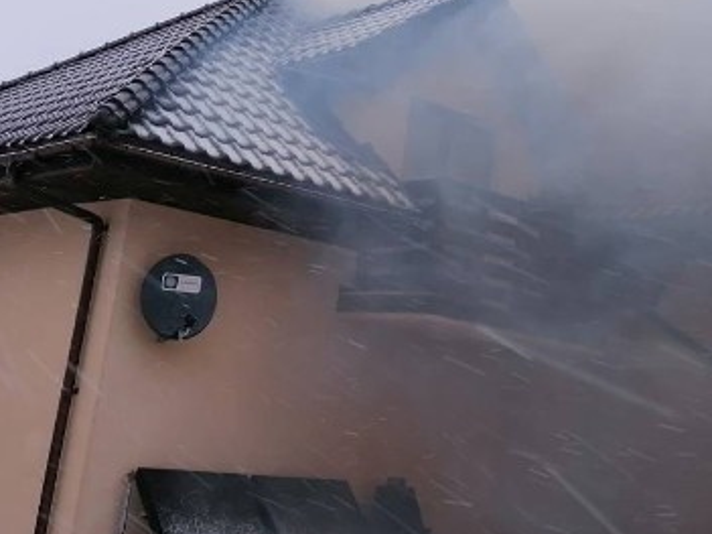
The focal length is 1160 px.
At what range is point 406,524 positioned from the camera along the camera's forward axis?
885 centimetres

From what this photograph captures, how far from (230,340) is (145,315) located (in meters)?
0.79

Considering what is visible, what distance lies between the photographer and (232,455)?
8259 mm

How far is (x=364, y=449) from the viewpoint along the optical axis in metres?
9.09

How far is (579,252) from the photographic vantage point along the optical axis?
32.0ft

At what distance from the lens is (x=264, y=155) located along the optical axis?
802 centimetres

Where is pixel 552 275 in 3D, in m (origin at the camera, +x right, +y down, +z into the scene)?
(1.63, 0.07, 9.53)

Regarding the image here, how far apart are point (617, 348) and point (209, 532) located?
4207mm

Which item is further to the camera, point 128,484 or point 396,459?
point 396,459

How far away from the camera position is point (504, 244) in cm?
918

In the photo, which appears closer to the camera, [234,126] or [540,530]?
[234,126]

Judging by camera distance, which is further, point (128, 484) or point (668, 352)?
point (668, 352)

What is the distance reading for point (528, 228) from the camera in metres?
9.49

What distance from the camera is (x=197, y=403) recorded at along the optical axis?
808 centimetres

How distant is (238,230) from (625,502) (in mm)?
4344

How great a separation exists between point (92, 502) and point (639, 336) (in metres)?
4.89

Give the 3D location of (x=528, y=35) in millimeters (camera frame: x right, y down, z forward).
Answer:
(1658, -2226, 10937)

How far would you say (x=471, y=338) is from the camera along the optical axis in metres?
9.54

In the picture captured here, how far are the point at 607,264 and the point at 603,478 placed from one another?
1.90 meters

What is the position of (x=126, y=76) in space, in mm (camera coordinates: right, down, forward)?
(-1618, -1369, 8434)

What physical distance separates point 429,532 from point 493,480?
4.05 feet
